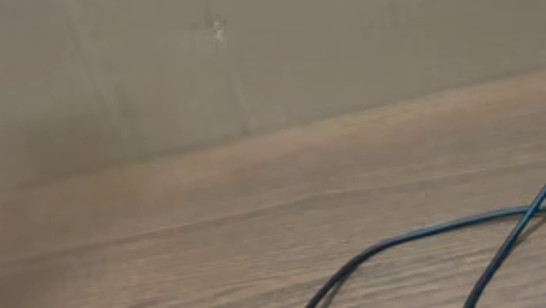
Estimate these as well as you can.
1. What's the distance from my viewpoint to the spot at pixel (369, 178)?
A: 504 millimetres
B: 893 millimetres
A
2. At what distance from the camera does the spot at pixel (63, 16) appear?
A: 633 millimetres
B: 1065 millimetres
A
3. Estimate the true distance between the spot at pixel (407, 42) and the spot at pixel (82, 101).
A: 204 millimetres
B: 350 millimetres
B
